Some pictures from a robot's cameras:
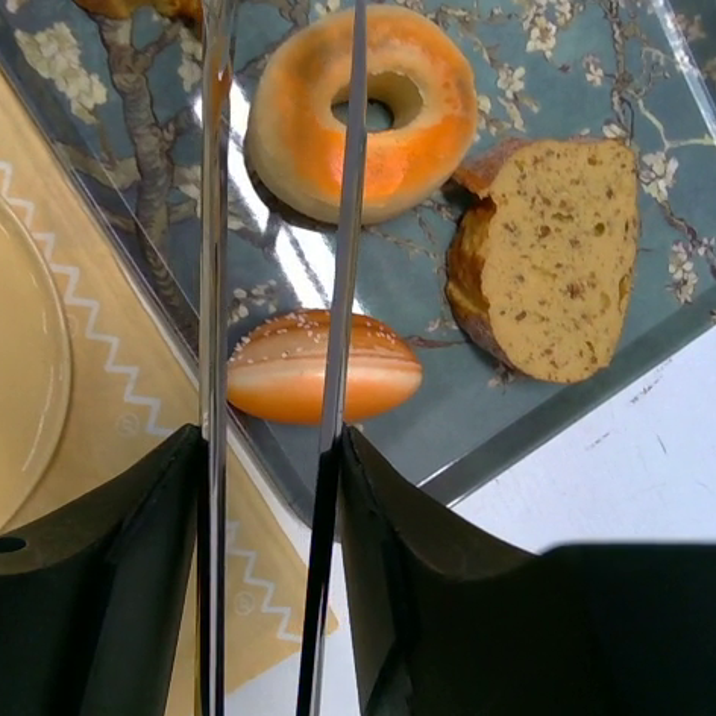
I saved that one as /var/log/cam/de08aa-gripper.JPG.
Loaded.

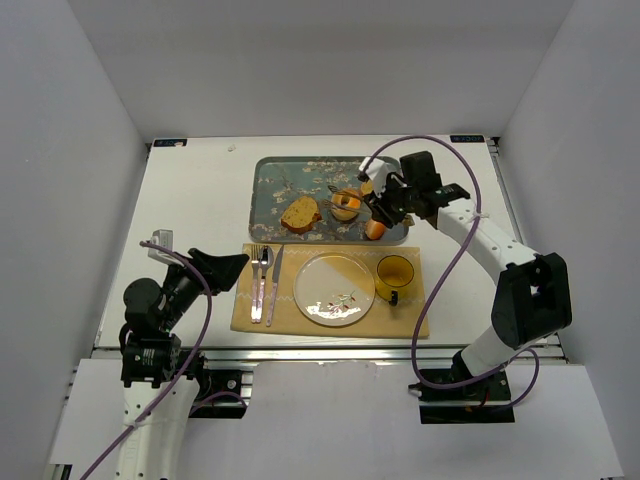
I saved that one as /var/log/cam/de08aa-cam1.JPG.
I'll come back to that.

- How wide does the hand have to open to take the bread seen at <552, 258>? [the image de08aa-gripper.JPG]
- About 0.087 m
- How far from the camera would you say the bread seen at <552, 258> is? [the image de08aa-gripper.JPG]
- About 0.271 m
